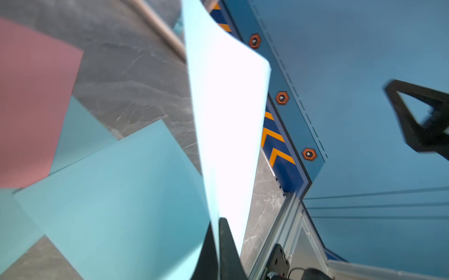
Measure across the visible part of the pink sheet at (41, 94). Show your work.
Physical size ≈ 20.7 cm
Edges: (41, 34), (41, 179)
Size in pixels = 179 - 34 = 145 px
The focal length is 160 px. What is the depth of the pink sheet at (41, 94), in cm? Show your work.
Depth = focal length × physical size / size in pixels = 160 × 20.7 / 145 = 22.8 cm
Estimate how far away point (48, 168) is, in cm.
20.1
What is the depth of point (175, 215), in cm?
28.5
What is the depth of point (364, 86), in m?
0.39
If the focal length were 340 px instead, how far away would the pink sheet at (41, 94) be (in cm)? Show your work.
Depth = focal length × physical size / size in pixels = 340 × 20.7 / 145 = 48.5 cm
